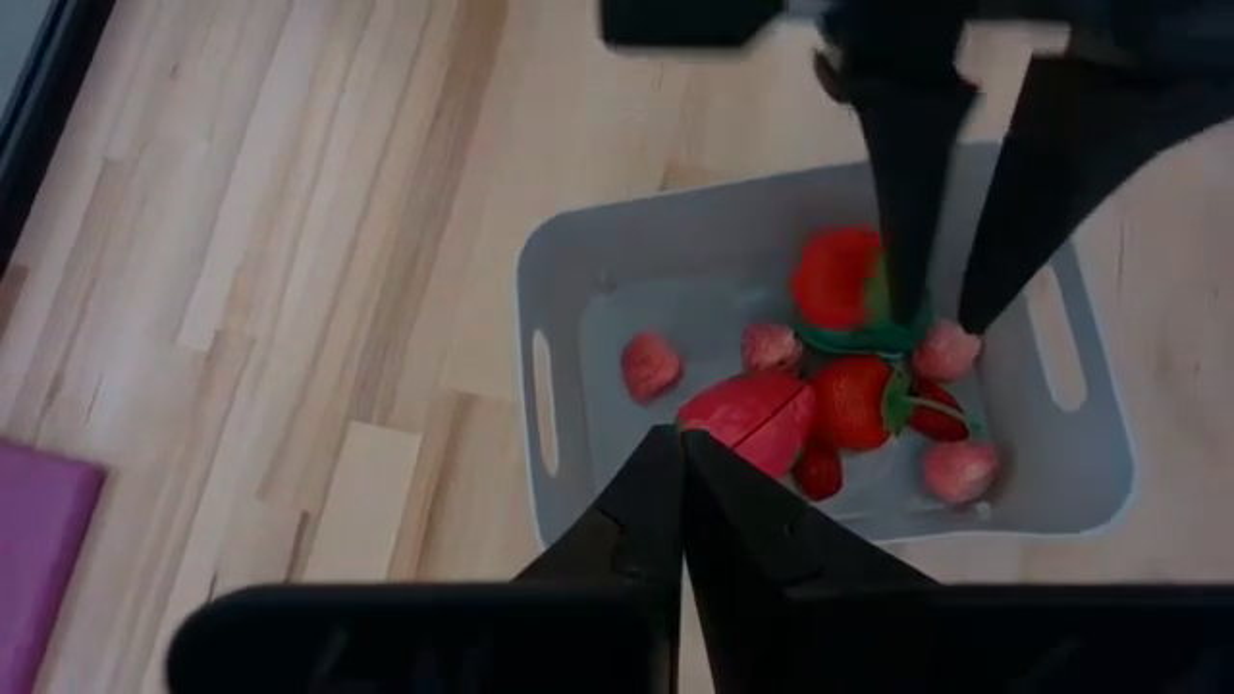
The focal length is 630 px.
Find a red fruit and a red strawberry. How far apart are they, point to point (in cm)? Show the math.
Red fruit: pixel (648, 357), depth ~ 29.0 cm
Red strawberry: pixel (945, 425), depth ~ 26.0 cm
Gap in the image plane ~ 12.6 cm
Depth gap = 29.0 - 26.0 = 3.0 cm
Distance = sqrt(gap in the image plane**2 + depth gap**2) = sqrt(12.6**2 + 3.0**2) = 13.0 cm
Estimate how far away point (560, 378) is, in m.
0.289
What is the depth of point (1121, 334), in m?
0.279
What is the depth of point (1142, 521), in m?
0.262
